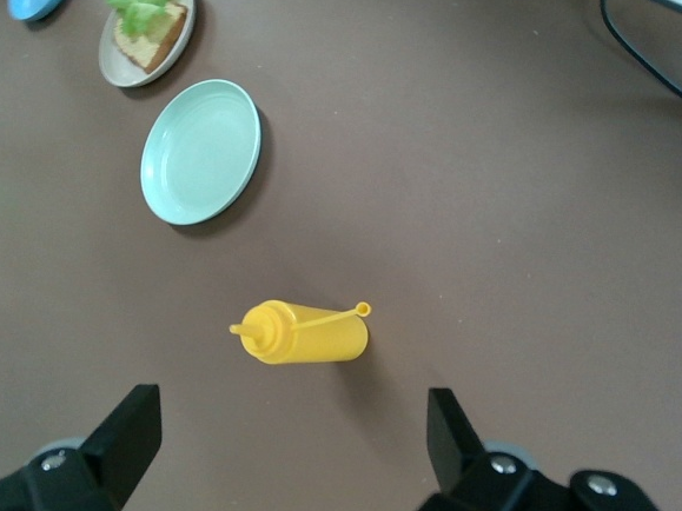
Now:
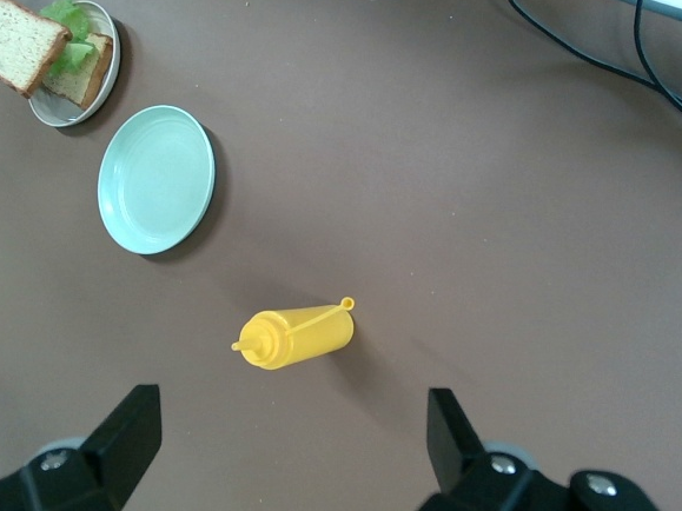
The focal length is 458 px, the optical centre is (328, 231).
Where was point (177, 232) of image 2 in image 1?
[209, 207]
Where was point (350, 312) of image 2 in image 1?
[365, 320]
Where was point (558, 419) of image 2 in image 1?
hidden
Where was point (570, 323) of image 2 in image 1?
[611, 386]
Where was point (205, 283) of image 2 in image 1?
[226, 264]
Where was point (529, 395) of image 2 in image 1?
[548, 456]
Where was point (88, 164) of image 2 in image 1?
[141, 127]
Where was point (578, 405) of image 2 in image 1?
hidden
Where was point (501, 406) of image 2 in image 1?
hidden
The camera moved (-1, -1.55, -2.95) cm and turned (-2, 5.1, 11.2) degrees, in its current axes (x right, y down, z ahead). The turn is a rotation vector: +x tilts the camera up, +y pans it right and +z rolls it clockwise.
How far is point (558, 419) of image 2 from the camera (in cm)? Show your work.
In image 1: hidden, so can't triangulate
Depth by eye ≈ 39.7 cm
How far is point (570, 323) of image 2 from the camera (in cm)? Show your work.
In image 1: (611, 386)
Lens distortion: small
Corrected for the turn = (611, 386) rotated by (2, -5.1, -11.2) degrees = (577, 311)
Parallax in y = 311 - 323 = -12 px
Pixels from centre = 311 - 231 = 80 px
Depth = (focal length × move down - pixels from centre × move ahead) / parallax = (458 × (-1.55) - 80 × (-2.95)) / (-12) = (-709.9 - (-236)) / (-12) = -473.9 / (-12) = 39.5 cm
